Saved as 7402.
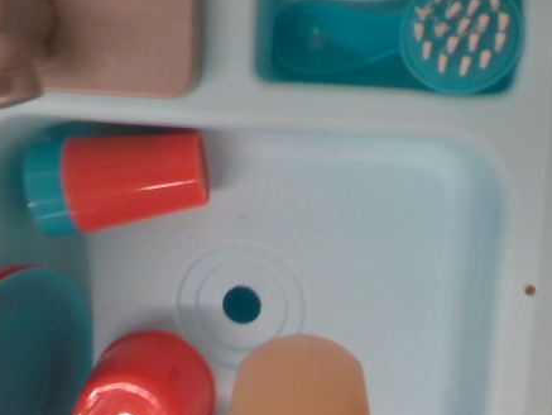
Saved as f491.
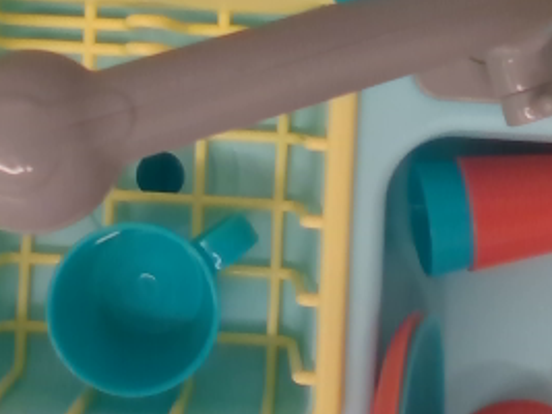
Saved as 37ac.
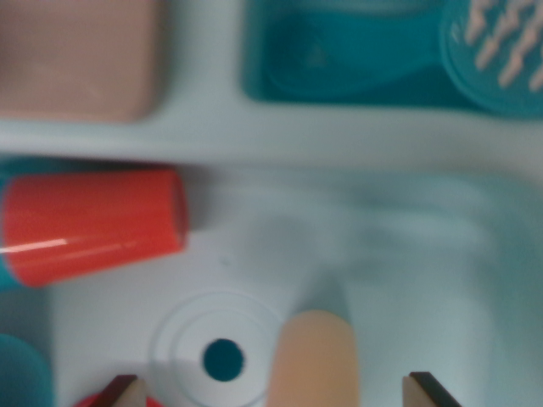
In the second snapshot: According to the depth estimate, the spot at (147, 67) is 22.0 cm from the camera.
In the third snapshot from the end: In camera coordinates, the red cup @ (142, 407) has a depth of 32.1 cm.
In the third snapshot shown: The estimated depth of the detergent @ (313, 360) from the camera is 16.0 cm.
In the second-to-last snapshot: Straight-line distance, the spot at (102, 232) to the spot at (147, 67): 20.7 cm.
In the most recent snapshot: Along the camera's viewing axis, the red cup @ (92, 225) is 17.2 cm out.
